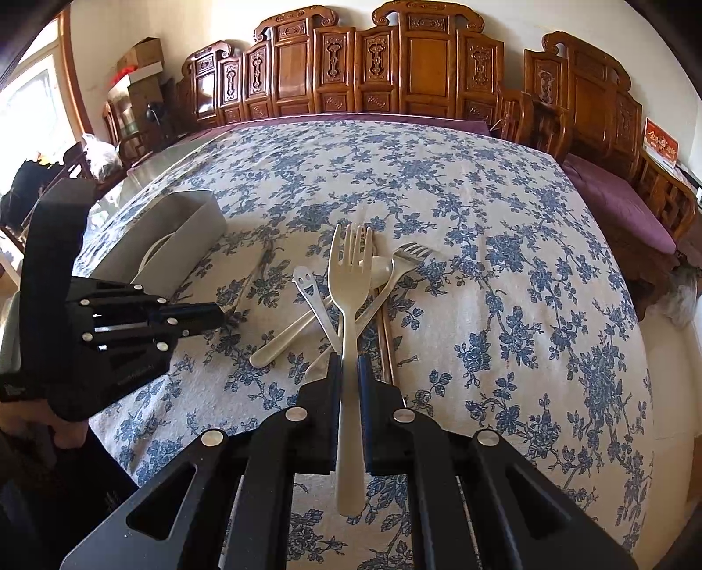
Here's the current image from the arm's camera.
**Question:** Camera distance of the cream plastic fork @ column 349, row 280?
A) 16.0cm B) 25.7cm
**Answer:** A

**Question:** At what distance from the camera does the point at column 338, row 208 appear?
A) 50.9cm B) 32.9cm
**Answer:** B

**Question:** As seen in the photo, which lies farther from the camera: the point at column 244, row 138 or the point at column 268, row 335?
A) the point at column 268, row 335 B) the point at column 244, row 138
**Answer:** B

**Question:** What's the camera's distance to the point at column 439, row 256?
A) 26.1cm B) 8.1cm C) 46.8cm D) 14.6cm
**Answer:** A

**Question:** Estimate the distance from the camera to the point at column 177, row 128.
A) 242.4cm B) 143.3cm
**Answer:** B

**Question:** Estimate the distance from the camera to the point at column 407, row 450.
A) 3.1cm B) 6.9cm
**Answer:** B

